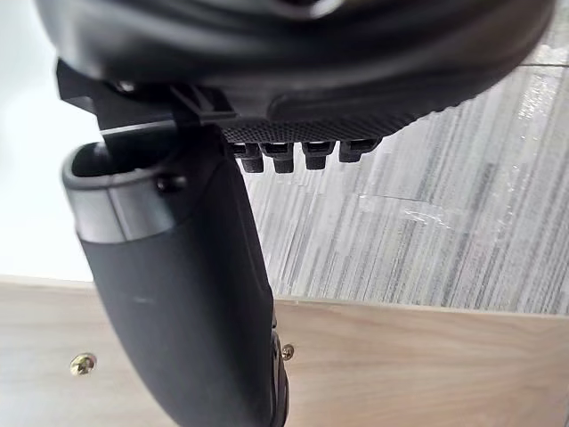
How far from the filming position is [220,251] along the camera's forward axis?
0.062 metres

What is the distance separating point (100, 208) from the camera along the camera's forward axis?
0.053 meters

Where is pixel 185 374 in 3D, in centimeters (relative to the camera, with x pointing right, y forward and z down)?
(-2.4, 6.5, 3.9)

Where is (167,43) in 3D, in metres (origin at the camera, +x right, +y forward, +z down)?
(-0.019, 0.044, -0.028)

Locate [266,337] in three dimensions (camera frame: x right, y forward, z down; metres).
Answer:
(-0.005, 0.079, 0.037)

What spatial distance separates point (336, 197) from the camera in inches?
33.93

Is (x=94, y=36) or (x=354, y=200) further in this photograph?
(x=354, y=200)

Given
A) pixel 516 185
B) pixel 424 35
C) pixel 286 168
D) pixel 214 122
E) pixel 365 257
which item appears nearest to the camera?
pixel 424 35

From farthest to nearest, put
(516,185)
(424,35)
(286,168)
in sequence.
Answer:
(516,185)
(286,168)
(424,35)

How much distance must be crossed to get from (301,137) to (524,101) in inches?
31.86

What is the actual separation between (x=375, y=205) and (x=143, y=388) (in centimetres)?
77.9

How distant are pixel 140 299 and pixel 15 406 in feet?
0.695

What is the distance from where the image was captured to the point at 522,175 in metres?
0.589

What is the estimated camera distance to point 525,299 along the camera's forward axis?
21.56 inches

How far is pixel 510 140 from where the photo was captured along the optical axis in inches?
24.43

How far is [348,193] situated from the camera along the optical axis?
854 millimetres

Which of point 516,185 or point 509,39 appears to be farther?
point 516,185

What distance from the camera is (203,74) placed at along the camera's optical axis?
0.050 meters

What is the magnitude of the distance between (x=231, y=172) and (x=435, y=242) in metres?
0.771

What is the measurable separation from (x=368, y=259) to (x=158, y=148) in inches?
34.14

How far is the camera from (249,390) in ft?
0.244

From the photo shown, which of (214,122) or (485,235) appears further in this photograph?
(485,235)
